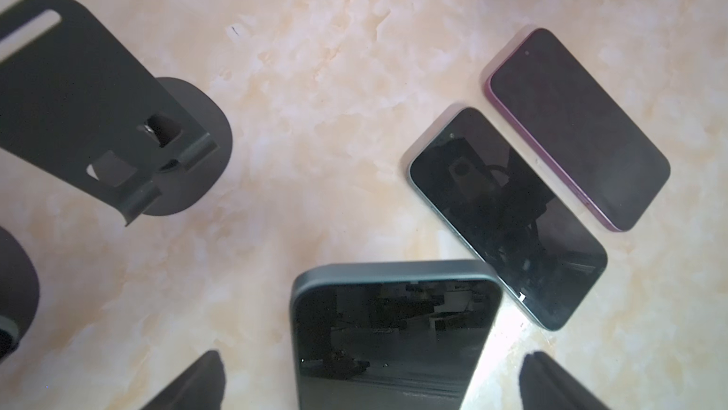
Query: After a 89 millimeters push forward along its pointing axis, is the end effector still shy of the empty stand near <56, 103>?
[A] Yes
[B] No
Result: B
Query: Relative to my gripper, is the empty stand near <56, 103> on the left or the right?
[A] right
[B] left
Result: B
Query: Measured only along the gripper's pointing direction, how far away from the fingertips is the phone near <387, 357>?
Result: 1.5 centimeters
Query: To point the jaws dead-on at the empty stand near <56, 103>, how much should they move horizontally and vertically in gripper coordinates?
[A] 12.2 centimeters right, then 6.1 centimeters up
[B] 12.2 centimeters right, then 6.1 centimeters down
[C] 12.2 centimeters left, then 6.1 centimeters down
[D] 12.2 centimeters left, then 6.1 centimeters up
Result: D
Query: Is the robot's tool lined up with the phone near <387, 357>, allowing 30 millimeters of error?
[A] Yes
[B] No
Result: A
